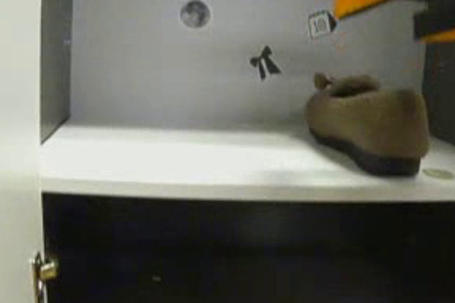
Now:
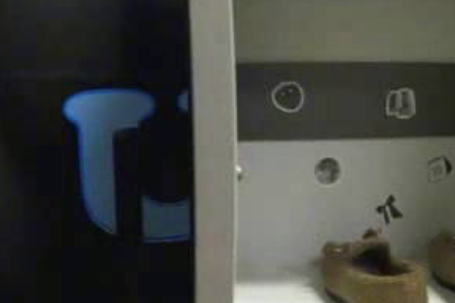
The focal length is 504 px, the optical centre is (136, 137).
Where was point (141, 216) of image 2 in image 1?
hidden
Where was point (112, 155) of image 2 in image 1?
out of view
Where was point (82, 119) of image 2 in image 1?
out of view
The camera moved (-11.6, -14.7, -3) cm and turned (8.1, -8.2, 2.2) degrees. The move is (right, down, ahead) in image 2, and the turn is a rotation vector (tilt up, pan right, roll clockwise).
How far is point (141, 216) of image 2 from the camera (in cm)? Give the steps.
Match in image 1: hidden, so can't triangulate
Depth by eye ≈ 95.5 cm
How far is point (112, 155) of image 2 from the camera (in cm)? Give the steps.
Match in image 1: out of view, so can't triangulate
Depth by eye ≈ 95.2 cm
